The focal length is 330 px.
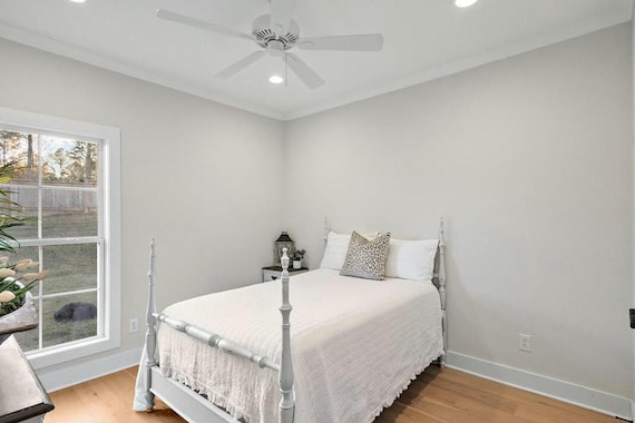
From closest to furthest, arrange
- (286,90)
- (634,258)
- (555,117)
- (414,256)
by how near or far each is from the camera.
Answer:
(634,258) → (555,117) → (414,256) → (286,90)

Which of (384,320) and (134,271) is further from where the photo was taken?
(134,271)

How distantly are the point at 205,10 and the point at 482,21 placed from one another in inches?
72.9

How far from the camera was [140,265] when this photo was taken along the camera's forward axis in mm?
3055

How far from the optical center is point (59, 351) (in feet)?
8.60

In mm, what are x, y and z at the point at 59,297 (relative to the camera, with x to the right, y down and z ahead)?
(-2073, 696, 2717)

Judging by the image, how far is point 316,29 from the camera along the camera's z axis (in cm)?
240

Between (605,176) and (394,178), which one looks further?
(394,178)

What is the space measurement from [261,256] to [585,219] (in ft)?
10.4

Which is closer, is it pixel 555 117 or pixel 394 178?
pixel 555 117

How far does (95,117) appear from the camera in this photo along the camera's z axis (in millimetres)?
2819

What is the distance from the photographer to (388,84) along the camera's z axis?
10.9 feet

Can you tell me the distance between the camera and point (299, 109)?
164 inches

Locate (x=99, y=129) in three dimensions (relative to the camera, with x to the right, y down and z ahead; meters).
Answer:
(-1.80, -0.68, 2.82)

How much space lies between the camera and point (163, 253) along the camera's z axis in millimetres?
3197

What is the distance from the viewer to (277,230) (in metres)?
4.31

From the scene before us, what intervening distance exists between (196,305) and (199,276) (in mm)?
1381

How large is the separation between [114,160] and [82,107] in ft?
1.52

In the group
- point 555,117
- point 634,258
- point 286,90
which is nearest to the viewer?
point 634,258

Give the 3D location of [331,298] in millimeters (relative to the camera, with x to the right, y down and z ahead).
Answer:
(98, 607, 2308)

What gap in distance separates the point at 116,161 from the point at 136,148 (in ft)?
0.71

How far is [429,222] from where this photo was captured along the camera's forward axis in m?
3.06

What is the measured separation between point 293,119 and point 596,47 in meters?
3.00
